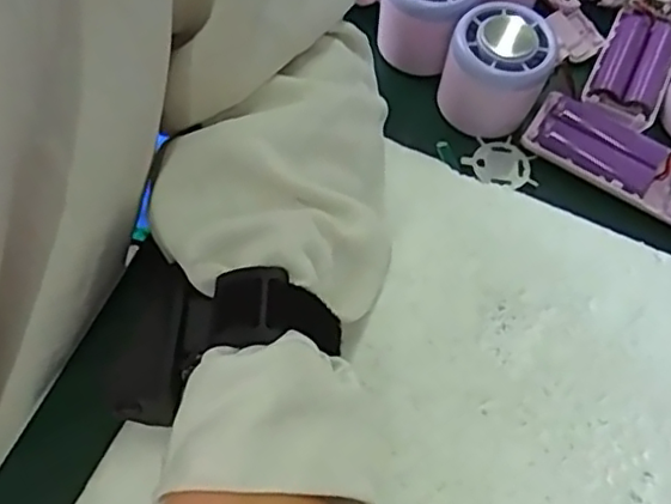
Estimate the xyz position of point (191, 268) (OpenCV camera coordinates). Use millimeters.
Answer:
(-61, 7, 296)

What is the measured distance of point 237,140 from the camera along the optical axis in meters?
0.301

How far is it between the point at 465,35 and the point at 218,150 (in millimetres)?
158

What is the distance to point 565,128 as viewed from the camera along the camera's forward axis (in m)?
0.405

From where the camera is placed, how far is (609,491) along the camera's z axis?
0.313 m

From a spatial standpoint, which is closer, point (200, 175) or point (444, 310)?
point (200, 175)

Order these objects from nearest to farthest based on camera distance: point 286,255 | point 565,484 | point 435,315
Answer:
1. point 286,255
2. point 565,484
3. point 435,315

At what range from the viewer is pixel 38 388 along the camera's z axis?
1.078 feet

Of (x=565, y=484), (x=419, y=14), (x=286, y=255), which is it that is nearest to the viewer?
(x=286, y=255)

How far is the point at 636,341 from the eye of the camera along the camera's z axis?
0.347 meters

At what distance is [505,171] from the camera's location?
39.8 centimetres

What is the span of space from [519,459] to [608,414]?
1.91 inches

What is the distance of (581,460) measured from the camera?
1.046ft

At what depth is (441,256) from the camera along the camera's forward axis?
36.3 centimetres

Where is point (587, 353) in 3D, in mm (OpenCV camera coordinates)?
(123, 50, 342)

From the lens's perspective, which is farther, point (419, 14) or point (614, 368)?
point (419, 14)

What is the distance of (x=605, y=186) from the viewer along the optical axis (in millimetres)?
390

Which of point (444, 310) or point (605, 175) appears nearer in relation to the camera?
point (444, 310)

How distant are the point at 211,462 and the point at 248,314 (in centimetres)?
6.0

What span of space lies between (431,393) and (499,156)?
0.492ft

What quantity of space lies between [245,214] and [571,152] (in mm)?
207

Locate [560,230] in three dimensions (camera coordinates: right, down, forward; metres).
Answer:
(0.120, -0.011, 0.376)
